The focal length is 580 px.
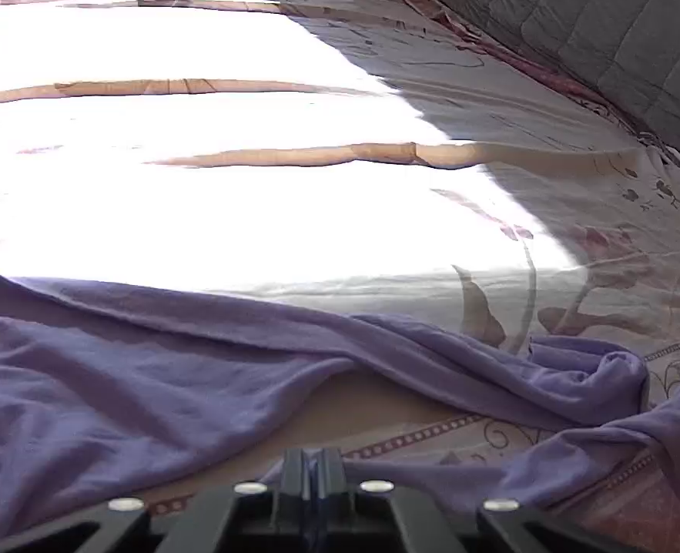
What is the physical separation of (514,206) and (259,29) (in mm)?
531

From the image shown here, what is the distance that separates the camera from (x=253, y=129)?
0.499 meters

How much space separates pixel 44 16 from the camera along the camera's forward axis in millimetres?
671

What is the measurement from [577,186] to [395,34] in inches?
25.81

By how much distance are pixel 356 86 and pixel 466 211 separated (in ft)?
0.909

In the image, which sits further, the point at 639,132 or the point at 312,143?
the point at 639,132

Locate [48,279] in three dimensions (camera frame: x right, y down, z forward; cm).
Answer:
(-14.6, -0.1, 26.4)

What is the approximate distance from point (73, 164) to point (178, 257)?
5.09 inches

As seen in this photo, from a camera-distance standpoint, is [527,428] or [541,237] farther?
[541,237]

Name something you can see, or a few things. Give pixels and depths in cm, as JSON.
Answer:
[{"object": "flowered bed sheet", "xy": [163, 153], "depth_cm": 41.9}, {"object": "purple garment", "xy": [9, 400], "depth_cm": 20.6}]

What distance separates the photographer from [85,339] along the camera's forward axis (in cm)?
25.0

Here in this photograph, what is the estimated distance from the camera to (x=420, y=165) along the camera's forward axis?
54.1cm

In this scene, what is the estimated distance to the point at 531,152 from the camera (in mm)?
645

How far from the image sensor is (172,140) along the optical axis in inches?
17.38

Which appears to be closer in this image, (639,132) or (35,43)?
(35,43)

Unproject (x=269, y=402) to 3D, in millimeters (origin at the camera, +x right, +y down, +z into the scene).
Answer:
(-30, 54, 244)

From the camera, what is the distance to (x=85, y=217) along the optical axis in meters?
0.330

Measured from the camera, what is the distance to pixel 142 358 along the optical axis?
0.253m
